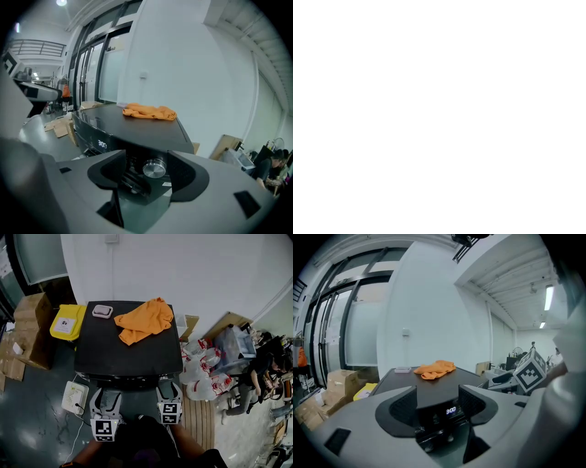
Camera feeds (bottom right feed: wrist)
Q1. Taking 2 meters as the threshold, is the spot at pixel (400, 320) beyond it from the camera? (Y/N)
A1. N.

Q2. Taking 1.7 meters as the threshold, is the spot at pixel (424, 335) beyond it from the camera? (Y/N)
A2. N.

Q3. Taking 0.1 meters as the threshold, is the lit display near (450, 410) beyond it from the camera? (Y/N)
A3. Y.

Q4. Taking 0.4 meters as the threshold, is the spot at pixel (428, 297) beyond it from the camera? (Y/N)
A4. Y.

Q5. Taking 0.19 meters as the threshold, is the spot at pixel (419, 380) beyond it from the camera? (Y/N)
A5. Y.

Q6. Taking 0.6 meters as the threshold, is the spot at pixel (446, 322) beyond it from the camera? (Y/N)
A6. Y.

